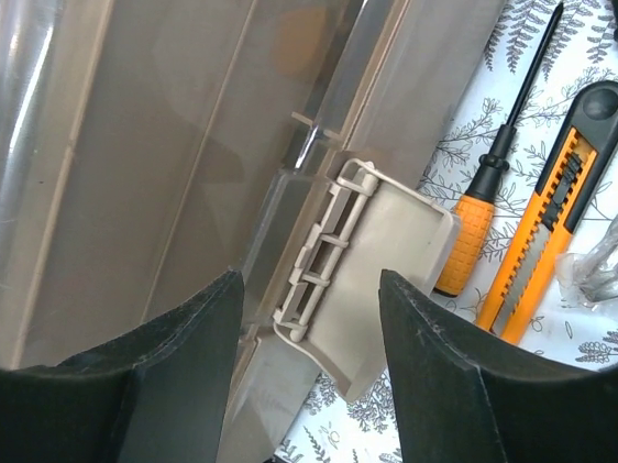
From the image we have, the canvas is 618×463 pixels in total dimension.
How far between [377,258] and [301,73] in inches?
3.12

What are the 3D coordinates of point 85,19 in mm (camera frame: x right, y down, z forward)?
(-58, -55, 110)

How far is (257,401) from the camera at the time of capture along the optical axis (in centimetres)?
24.0

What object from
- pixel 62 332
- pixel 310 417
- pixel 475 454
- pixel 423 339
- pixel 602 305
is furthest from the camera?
pixel 310 417

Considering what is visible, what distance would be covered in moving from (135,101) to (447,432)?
0.396 feet

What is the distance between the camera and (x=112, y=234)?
148 millimetres

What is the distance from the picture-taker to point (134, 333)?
0.297ft

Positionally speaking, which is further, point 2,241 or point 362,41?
point 362,41

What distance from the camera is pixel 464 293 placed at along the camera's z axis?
246 mm

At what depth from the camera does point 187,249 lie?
17.5 cm

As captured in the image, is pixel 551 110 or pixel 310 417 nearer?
pixel 551 110

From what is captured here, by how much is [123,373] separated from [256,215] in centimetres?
12.8

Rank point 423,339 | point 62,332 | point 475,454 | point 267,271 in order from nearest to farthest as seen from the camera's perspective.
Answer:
point 475,454
point 423,339
point 62,332
point 267,271

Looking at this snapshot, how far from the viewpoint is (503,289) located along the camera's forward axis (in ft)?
0.725

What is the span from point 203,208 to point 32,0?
0.280ft

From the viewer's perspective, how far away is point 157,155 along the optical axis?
145mm

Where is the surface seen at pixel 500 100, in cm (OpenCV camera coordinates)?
(10.6, -7.2, 23.4)

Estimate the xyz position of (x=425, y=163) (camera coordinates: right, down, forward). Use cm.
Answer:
(6.5, -3.8, 24.1)

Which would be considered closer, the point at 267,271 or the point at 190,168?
the point at 190,168

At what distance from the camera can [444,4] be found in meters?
0.179

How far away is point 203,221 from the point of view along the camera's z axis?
0.173m

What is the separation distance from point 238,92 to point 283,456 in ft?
0.934
